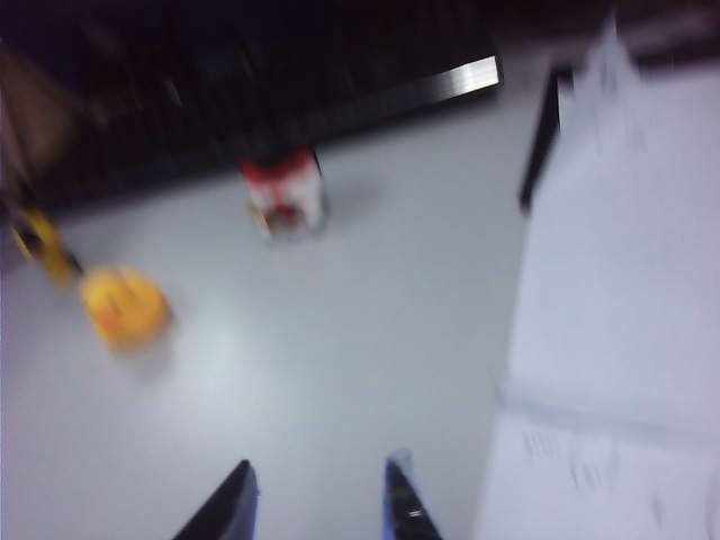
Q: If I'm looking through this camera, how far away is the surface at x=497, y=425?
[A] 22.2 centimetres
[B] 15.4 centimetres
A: A
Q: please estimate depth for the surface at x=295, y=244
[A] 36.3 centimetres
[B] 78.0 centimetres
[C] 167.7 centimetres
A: A
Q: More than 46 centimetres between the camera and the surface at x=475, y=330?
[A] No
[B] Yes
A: A
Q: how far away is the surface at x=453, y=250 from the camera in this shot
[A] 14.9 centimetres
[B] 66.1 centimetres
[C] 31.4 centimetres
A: C
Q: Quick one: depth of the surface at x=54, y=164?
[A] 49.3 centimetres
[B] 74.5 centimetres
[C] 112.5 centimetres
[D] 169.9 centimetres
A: A
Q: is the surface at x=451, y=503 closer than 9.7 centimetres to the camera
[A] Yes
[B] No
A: B
